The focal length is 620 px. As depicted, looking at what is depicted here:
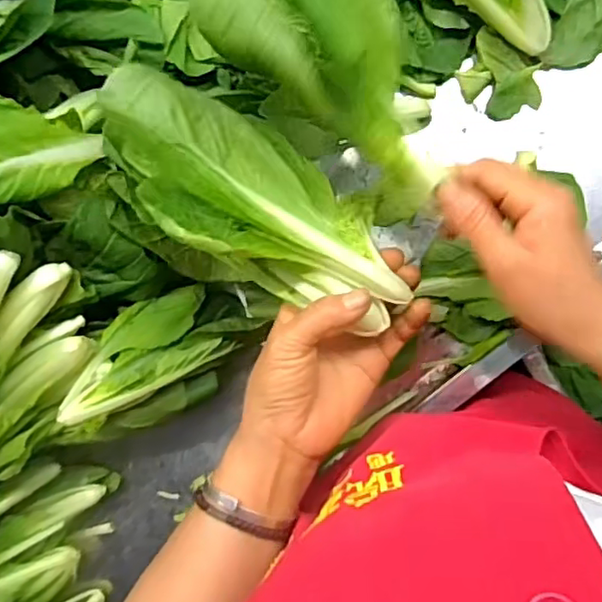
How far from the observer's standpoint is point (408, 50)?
414mm

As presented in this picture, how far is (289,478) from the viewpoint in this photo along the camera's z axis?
0.362 metres

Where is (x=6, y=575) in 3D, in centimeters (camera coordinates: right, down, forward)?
(-21.4, 20.1, 48.2)

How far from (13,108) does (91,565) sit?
340mm

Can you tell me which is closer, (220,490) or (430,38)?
(220,490)

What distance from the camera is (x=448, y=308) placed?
1.439 feet

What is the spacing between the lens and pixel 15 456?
0.424 metres

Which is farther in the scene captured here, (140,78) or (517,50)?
(517,50)

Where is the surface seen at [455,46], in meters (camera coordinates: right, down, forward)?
(0.111, -0.182, 0.425)

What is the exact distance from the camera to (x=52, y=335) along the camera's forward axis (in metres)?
0.409

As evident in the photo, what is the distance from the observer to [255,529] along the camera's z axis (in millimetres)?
355

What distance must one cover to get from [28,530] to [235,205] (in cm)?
31.4

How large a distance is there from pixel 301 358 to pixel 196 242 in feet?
0.277

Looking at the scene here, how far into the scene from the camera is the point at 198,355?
0.420m

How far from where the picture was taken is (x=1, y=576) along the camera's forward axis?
0.482 m

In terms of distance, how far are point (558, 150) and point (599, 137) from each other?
0.031 m

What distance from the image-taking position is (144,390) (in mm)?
409

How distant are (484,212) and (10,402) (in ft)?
1.025

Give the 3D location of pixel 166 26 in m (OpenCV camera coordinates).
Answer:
(-0.087, -0.182, 0.409)

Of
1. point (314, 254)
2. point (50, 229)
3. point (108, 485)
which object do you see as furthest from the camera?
point (108, 485)

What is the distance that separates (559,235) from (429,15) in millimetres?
199

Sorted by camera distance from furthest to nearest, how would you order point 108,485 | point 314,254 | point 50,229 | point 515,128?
point 108,485 > point 515,128 > point 50,229 > point 314,254

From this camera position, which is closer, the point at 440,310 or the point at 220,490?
the point at 220,490
